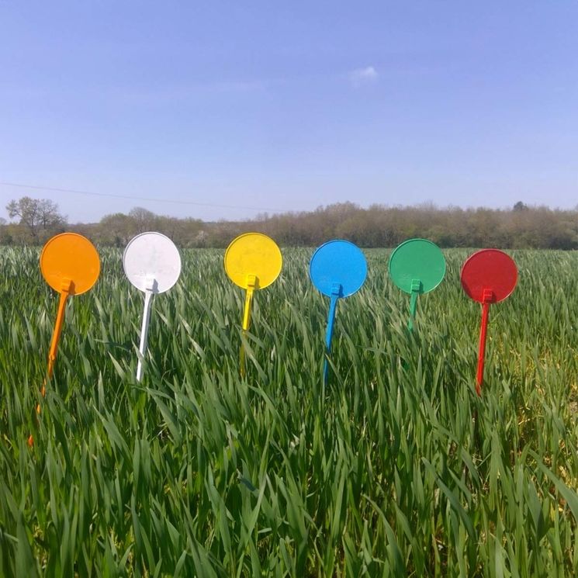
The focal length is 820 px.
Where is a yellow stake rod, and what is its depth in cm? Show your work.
Location: (247, 316)
Opposite edges: (240, 375), (251, 275)
Span in the image = sqrt((251 - 240)^2 + (375 - 275)^2) = 101 px
Real span: about 22.3 cm
Distance from the camera = focal length * real span / span in the image = 820 * 22.3 / 101 = 181.0 cm
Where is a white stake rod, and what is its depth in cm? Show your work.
Location: (145, 327)
Opposite edges: (138, 380), (152, 279)
Span in the image = sqrt((152 - 138)^2 + (380 - 279)^2) = 102 px
Real span: about 20.8 cm
Distance from the camera = focal length * real span / span in the image = 820 * 20.8 / 102 = 167.2 cm
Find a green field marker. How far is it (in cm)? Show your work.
Location: (417, 270)
Opposite edges: (410, 330), (420, 239)
Span in the image = sqrt((420 - 410)^2 + (330 - 239)^2) = 92 px
Real span: about 20.4 cm
Distance from the camera = focal length * real span / span in the image = 820 * 20.4 / 92 = 181.8 cm
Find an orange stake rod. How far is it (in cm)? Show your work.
Location: (58, 326)
Opposite edges: (43, 394), (67, 279)
Span in the image = sqrt((67 - 43)^2 + (394 - 279)^2) = 117 px
Real span: about 23.5 cm
Distance from the camera = focal length * real span / span in the image = 820 * 23.5 / 117 = 164.7 cm
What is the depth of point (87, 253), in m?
1.700
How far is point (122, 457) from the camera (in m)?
1.257
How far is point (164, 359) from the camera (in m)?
1.744
